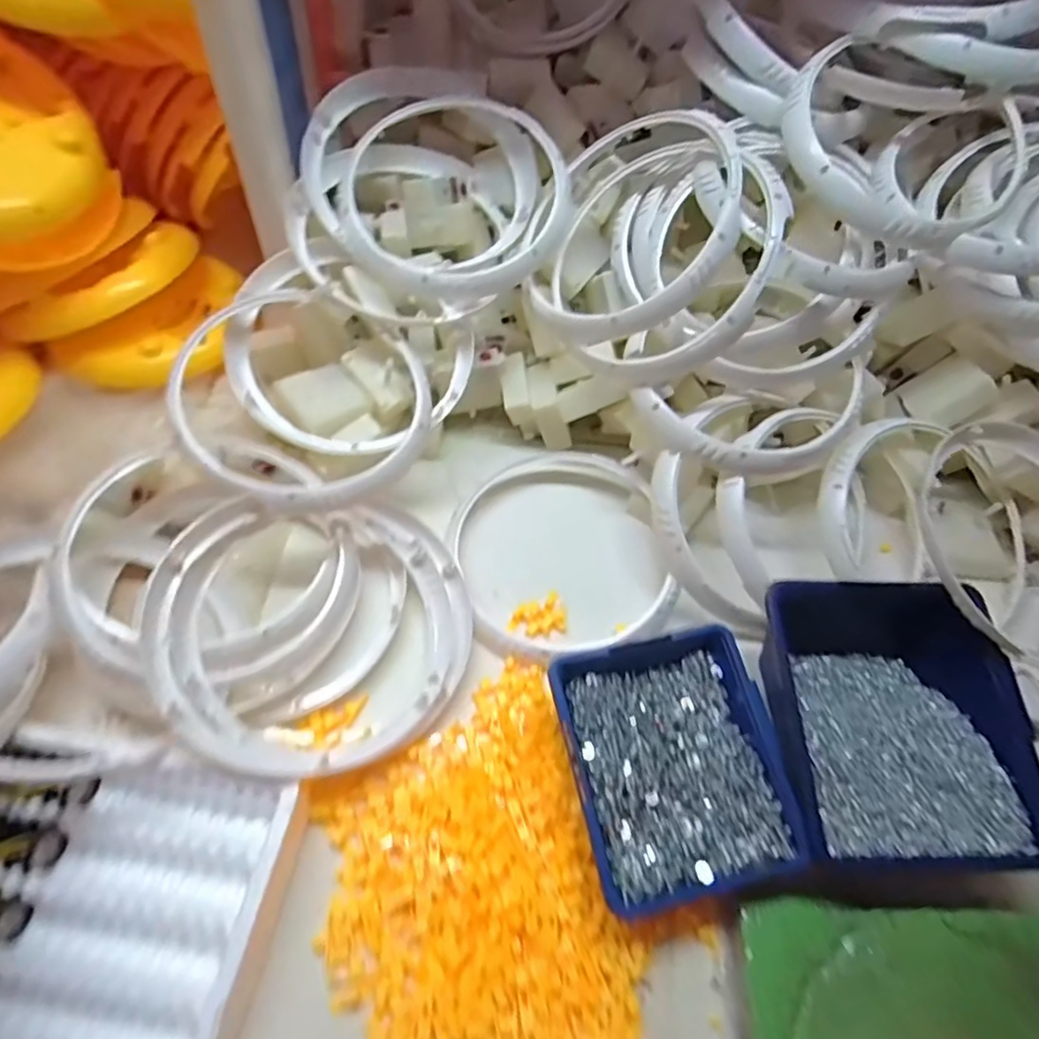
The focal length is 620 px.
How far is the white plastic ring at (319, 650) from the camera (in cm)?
40.2
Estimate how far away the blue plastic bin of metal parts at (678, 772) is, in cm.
37.0
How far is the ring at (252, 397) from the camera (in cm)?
44.3
